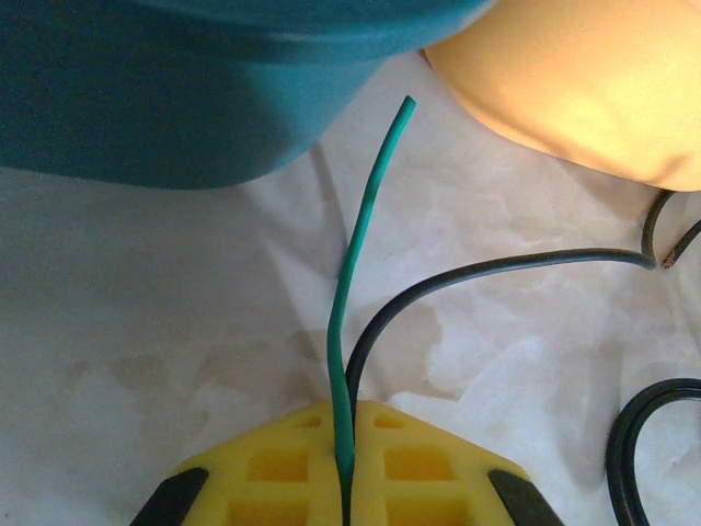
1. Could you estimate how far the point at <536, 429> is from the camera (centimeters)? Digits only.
11.6
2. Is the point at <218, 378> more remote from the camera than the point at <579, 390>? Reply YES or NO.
NO
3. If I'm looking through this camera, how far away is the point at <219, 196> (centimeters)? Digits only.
9.9
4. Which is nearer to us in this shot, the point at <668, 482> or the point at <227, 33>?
point at <227, 33>
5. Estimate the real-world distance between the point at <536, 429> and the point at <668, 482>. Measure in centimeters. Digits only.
5.2
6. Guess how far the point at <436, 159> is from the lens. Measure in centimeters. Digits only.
12.6
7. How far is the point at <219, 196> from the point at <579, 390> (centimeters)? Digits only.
11.4
